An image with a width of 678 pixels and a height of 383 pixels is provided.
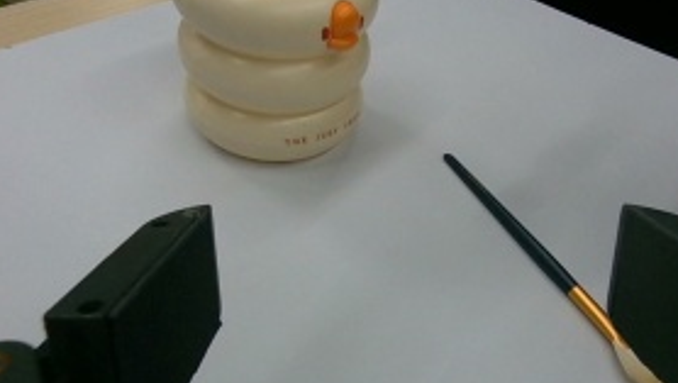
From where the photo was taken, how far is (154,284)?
79mm

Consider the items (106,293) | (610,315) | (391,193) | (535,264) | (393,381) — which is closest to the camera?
(106,293)

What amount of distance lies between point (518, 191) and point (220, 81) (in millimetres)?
176

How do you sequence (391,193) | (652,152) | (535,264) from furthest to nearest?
(652,152)
(391,193)
(535,264)

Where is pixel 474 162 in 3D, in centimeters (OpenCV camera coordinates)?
(8.3, -1.8, 31.9)

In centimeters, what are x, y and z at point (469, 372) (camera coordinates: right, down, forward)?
(5.6, 7.7, 22.1)

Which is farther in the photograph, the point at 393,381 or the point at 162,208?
the point at 162,208

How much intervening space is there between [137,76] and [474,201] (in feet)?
0.746

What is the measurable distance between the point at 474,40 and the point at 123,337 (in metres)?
0.410

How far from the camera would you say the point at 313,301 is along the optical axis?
9.43 inches

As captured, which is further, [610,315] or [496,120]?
[496,120]

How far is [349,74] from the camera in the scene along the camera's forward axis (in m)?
0.277

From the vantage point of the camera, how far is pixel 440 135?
1.098 feet

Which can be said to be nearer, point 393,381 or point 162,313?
point 162,313

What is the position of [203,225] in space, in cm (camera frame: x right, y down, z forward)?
(-2.4, 0.6, 9.6)

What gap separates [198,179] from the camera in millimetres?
289

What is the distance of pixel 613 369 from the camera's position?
8.90 inches

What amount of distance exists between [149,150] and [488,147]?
20.2 centimetres

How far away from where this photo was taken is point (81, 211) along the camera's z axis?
0.873ft

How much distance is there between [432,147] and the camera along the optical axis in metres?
0.326

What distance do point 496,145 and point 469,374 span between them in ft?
0.533

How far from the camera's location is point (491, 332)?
0.235 metres

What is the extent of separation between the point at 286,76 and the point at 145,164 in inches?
3.78
